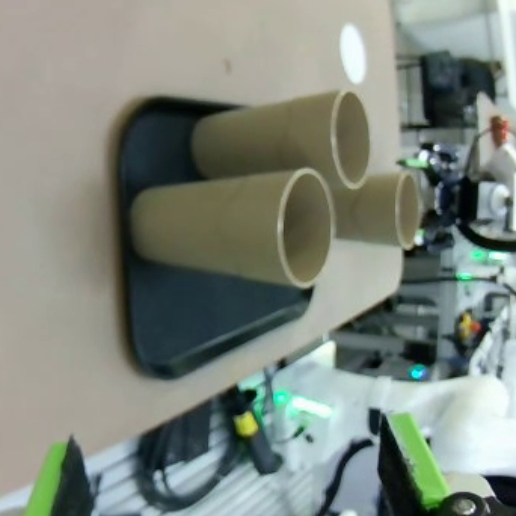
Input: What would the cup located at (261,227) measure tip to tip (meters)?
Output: ~0.166 meters
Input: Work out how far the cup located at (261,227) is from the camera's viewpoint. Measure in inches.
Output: ~14.6 inches
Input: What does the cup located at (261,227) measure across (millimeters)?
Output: ~71 millimeters
